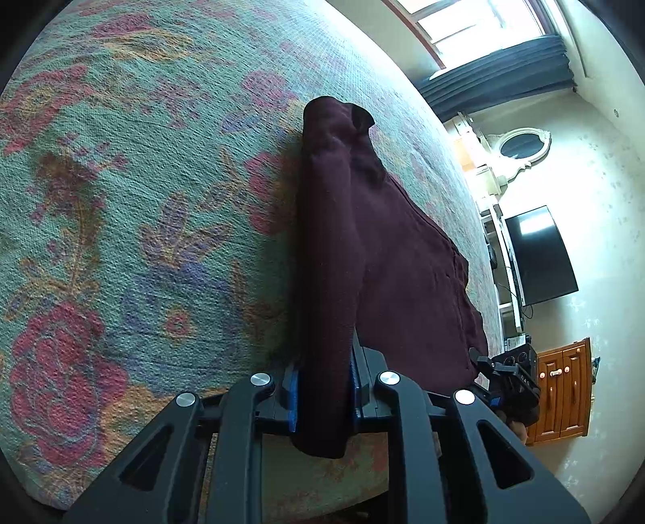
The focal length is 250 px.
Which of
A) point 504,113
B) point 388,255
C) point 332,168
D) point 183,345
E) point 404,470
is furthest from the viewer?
point 504,113

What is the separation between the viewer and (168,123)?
9.3 cm

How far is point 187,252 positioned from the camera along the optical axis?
9.0 cm

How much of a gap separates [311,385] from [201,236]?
7.8 cm

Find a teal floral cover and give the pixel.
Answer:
(121, 202)

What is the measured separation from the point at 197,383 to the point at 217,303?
1.36 inches

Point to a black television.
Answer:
[540, 254]

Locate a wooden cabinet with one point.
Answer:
[564,391]

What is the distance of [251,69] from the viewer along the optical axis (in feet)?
0.502

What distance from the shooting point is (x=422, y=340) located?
0.196 metres

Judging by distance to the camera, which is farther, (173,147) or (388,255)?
(388,255)

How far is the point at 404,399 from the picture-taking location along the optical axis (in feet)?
0.221

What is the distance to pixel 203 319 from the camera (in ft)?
0.290

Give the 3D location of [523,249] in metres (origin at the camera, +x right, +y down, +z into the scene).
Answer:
(1.582, -0.149, 1.468)

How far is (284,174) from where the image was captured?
14.4 cm

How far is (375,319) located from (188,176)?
0.144 metres

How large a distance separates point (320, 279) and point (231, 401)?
2.59 inches

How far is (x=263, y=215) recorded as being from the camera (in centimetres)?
12.4

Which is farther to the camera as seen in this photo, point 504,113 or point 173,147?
point 504,113

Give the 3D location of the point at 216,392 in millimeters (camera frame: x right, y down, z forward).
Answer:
(-43, 50, 82)

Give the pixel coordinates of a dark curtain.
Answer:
(504,69)
